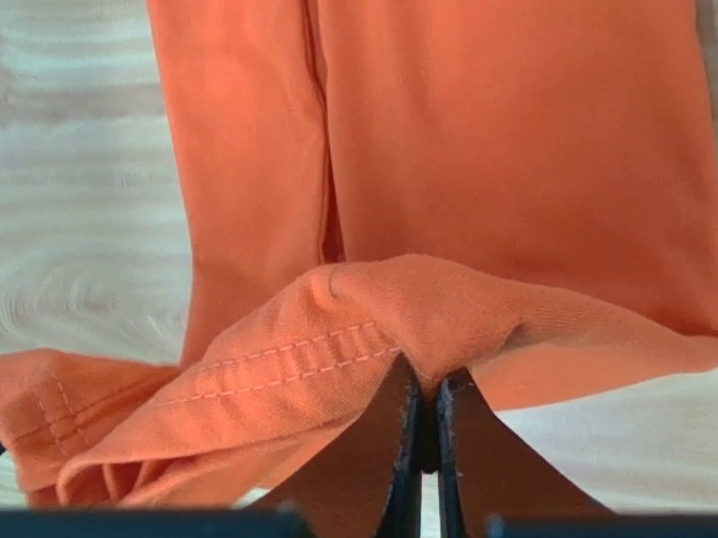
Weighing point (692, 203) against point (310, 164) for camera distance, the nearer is point (692, 203).
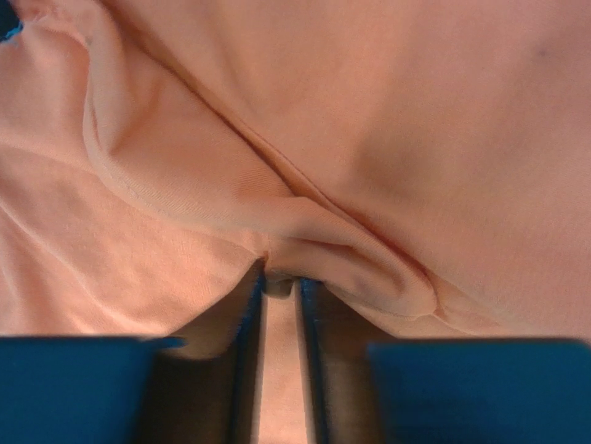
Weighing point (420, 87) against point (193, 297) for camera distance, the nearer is point (420, 87).
